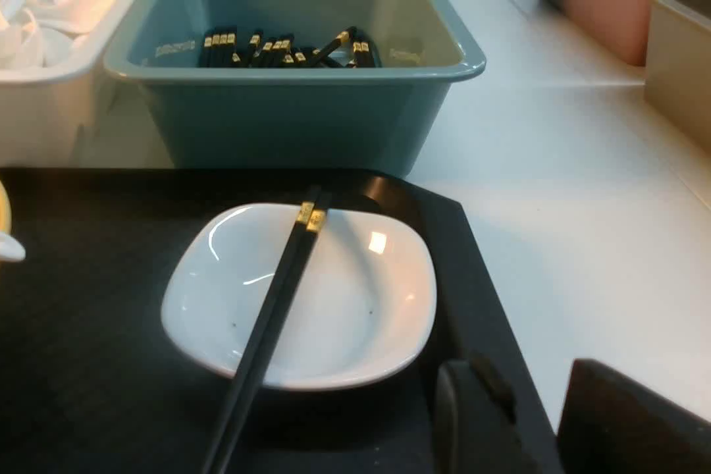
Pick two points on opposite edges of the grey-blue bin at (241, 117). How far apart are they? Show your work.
True size: about 18.0 cm
Edge pixels: (140, 88), (448, 88)
Size in pixels = 448 - 140 = 308 px
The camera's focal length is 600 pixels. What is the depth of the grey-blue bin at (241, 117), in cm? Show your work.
Depth = focal length * true size / size in pixels = 600 * 18.0 / 308 = 35.1 cm
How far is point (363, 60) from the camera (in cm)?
51.3
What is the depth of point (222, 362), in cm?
25.2
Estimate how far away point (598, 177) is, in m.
0.41
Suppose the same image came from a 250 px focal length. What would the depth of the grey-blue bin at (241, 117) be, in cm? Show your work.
Depth = focal length * true size / size in pixels = 250 * 18.0 / 308 = 14.6 cm
